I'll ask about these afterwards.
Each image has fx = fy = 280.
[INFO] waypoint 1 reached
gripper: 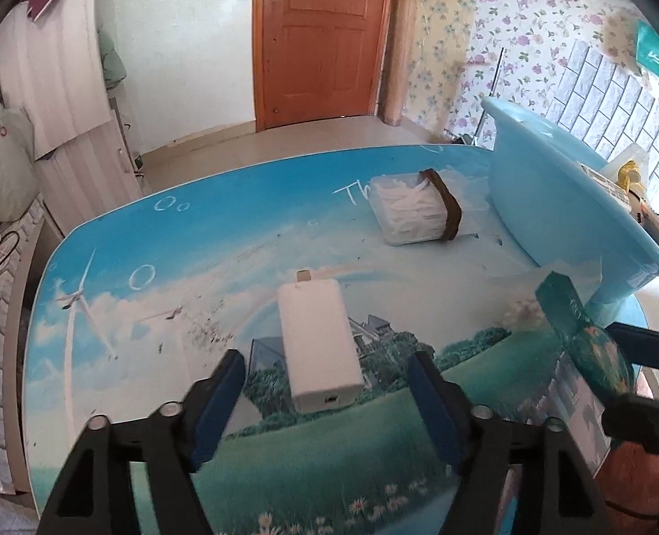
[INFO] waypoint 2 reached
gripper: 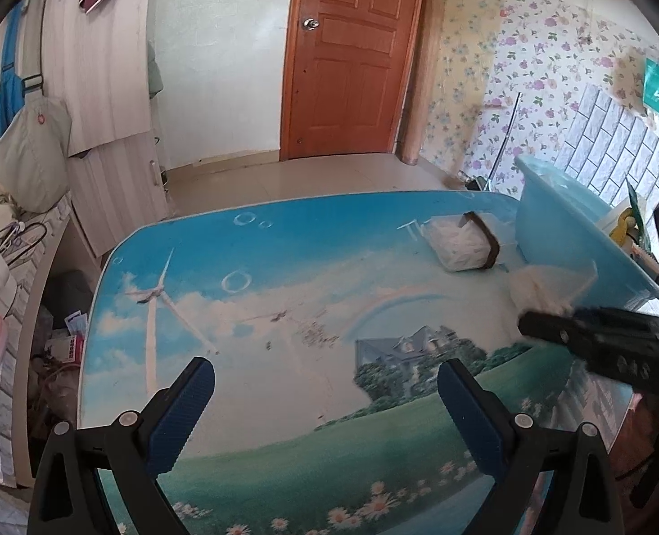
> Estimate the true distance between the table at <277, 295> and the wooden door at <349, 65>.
1654 mm
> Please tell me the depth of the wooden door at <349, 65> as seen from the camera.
1303 mm
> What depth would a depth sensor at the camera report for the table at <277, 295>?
178 mm
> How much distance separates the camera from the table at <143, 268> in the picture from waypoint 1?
152 mm
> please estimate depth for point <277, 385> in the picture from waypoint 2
133 mm
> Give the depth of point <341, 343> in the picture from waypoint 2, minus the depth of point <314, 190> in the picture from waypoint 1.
-56 mm
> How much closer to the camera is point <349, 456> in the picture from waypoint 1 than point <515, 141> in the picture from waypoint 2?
1015 mm
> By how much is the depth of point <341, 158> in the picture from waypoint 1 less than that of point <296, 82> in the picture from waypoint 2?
1018 mm
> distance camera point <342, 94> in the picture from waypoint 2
1426 mm
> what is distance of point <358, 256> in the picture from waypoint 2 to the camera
215 mm
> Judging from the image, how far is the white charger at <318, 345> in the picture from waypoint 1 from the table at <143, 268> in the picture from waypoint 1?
135 mm
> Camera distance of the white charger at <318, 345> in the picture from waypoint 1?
93 mm
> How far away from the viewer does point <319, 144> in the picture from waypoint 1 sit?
1374 mm
